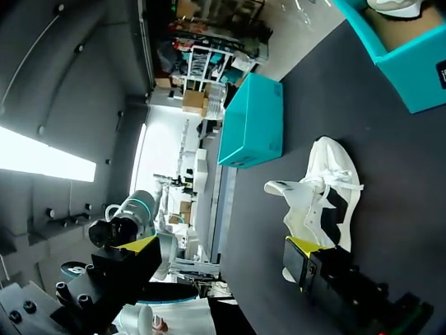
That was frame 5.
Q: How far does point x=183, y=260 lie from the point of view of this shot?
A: 205.7 centimeters.
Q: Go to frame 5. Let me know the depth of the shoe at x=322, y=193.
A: 26.1 centimeters.
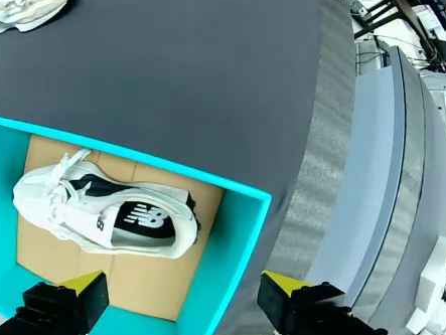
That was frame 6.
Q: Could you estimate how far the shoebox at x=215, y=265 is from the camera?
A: 26.8 centimeters.
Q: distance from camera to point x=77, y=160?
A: 23.7 centimeters.
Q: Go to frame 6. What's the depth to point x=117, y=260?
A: 29.9 centimeters.
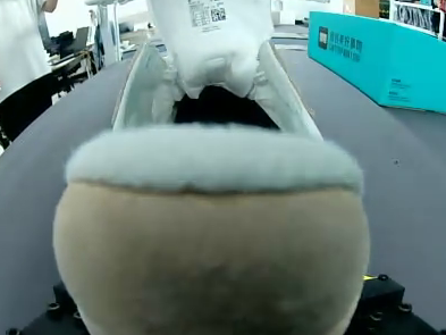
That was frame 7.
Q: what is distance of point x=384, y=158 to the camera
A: 20.7 centimeters.
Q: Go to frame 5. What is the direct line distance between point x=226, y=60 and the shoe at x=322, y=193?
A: 360.3 centimeters.
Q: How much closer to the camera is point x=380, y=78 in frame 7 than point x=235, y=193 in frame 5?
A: 66.2 centimeters.
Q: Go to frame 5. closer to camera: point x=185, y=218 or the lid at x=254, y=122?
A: The lid at x=254, y=122.
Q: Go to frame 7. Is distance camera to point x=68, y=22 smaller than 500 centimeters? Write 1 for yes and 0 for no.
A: 1
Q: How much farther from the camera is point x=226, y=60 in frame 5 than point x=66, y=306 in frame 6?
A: 302.5 centimeters.
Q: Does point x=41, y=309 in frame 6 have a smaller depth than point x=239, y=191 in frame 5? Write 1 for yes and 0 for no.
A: 1
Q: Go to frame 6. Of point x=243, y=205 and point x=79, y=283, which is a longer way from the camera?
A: Point x=243, y=205.
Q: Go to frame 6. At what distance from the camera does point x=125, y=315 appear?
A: 28.8 centimeters.
